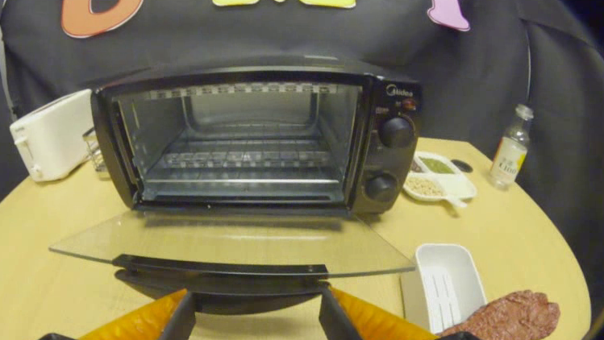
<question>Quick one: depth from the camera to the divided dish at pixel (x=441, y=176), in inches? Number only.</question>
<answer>16.1</answer>
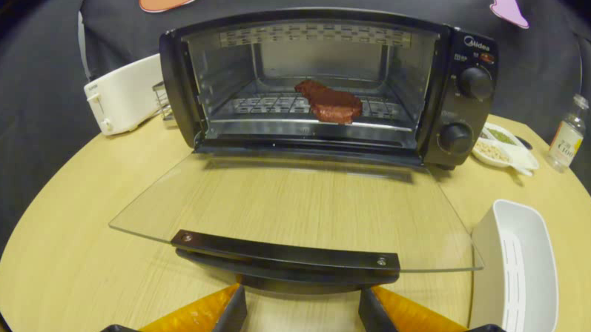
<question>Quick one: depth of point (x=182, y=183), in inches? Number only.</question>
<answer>10.5</answer>
